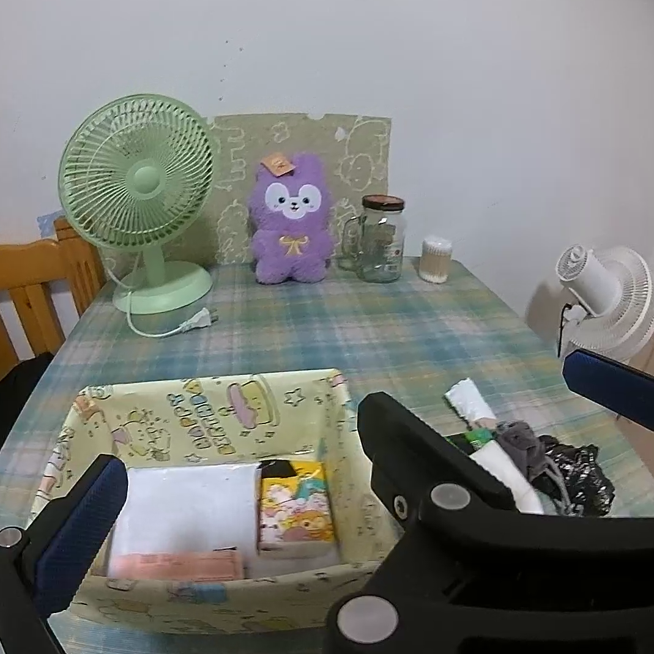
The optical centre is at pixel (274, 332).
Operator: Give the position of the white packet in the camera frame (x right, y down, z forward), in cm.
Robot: (-7.5, 12.3, 27.6)
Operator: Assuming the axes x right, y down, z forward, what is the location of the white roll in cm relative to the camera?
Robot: (19.7, 5.2, 35.3)
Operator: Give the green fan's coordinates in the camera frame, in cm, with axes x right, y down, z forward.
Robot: (-17.7, -19.0, 42.3)
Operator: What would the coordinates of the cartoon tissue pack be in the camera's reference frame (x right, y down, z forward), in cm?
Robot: (1.1, 10.8, 24.9)
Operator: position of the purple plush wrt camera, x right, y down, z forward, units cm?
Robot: (2.0, -20.3, 57.8)
